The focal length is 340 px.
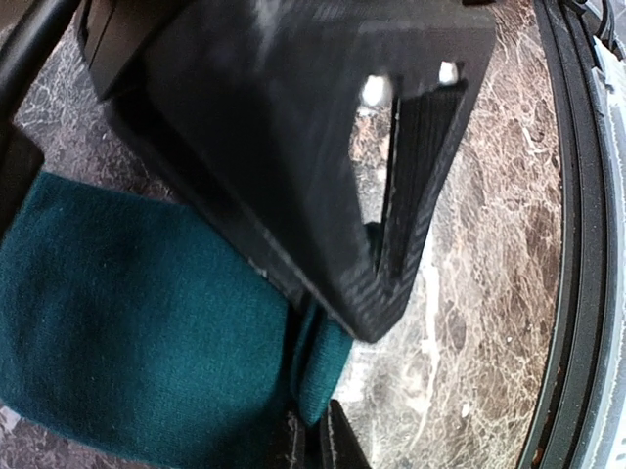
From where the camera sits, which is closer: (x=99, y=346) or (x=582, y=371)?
(x=99, y=346)

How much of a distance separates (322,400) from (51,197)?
0.109 metres

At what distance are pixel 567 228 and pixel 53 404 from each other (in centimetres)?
22.7

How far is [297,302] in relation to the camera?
3.65 inches

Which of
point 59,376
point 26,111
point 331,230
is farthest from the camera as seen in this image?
point 26,111

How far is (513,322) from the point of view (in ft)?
0.384

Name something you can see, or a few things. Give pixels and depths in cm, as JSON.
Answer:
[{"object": "dark teal-green sock", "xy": [127, 322], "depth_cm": 9.0}]

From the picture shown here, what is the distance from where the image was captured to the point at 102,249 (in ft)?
0.306

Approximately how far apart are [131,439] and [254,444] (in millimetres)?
39

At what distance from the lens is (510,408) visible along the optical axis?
0.109m

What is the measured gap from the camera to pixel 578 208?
0.453ft

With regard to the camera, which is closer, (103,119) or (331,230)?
(331,230)

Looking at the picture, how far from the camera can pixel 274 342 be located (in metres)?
0.096

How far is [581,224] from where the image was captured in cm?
13.6

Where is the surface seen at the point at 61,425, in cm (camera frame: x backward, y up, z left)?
(-7.7, -6.1, 7.9)

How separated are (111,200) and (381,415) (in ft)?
0.380

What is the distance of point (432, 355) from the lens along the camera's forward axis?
0.109m

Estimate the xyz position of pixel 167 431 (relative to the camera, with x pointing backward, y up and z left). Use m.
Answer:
(-0.084, -0.059, 0.042)
